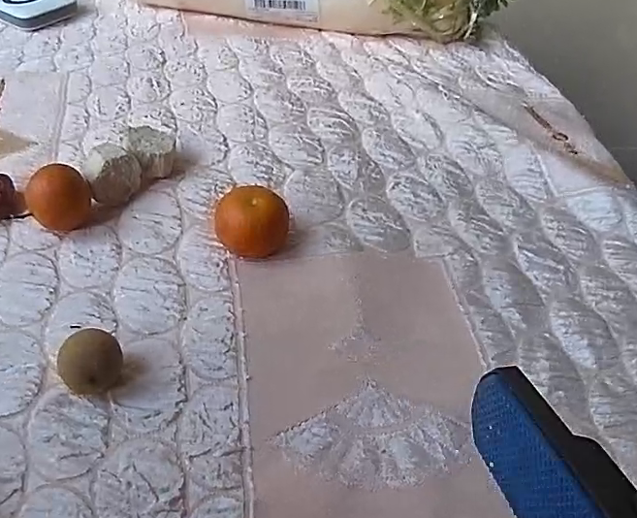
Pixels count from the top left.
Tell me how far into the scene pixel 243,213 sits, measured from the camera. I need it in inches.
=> Roughly 10.2 inches.
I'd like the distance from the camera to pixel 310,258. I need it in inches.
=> Roughly 10.9 inches.
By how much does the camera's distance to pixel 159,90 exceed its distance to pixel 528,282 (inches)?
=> Roughly 3.5 inches.
